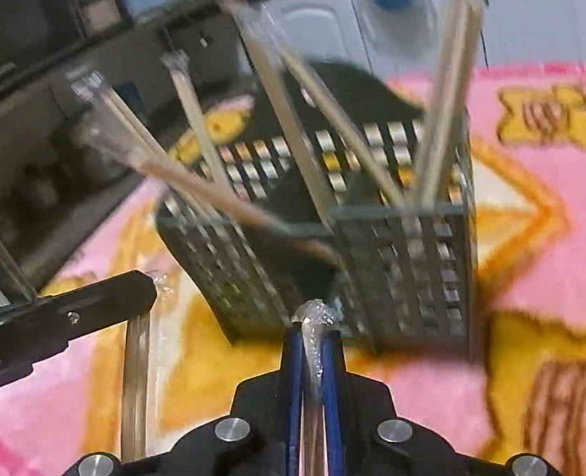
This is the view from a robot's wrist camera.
1. How far away does pixel 183,400 sit from the point where this was shot?
approximately 27.7cm
2. Estimate how far from the lens pixel 580,374 is.
approximately 19.3cm
3. How far back from the lens is pixel 332,79?
approximately 23.2cm
4. From where the camera sits, does pixel 535,53 lie nearer than pixel 517,262? Reply YES or NO.
NO
5. So how far away from us is pixel 498,238 in this picture?
approximately 29.9cm
6. Does pixel 28,220 fall at a range of less than 230cm from the camera? Reply YES or NO.
YES
